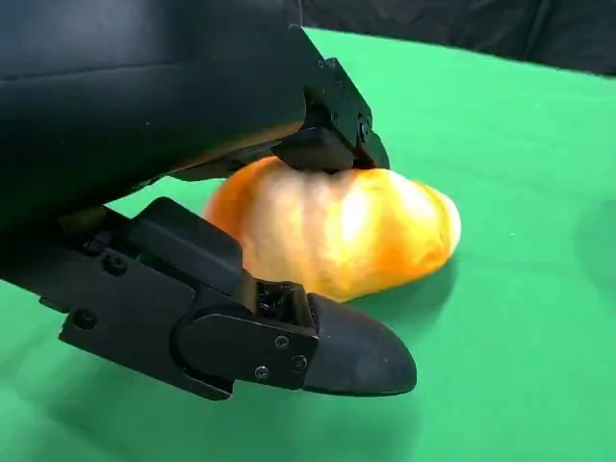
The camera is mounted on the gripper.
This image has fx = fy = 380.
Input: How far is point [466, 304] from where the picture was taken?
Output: It's about 160 mm away.
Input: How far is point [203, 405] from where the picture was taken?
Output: It's about 128 mm away.
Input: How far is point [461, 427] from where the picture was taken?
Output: It's about 121 mm away.
